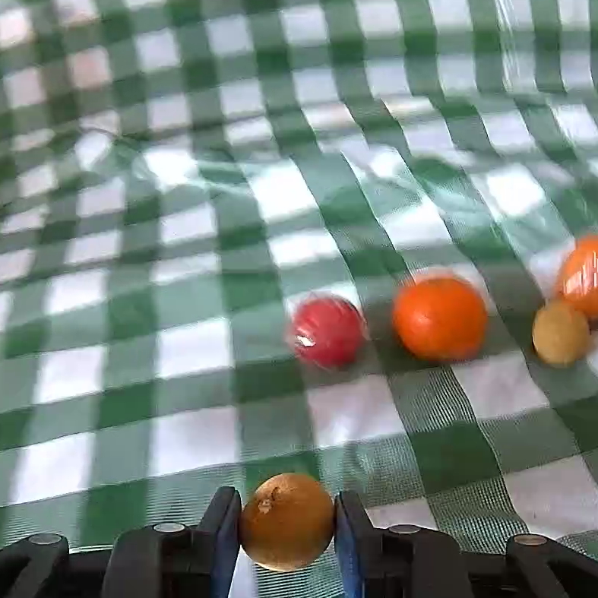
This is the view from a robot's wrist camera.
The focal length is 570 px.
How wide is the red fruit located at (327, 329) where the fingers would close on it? About 3.1 cm
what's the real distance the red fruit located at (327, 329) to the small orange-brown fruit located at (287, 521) About 11.1 cm
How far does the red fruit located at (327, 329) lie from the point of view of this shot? About 22.1 cm
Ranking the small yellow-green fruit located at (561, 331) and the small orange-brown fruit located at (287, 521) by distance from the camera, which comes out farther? The small yellow-green fruit
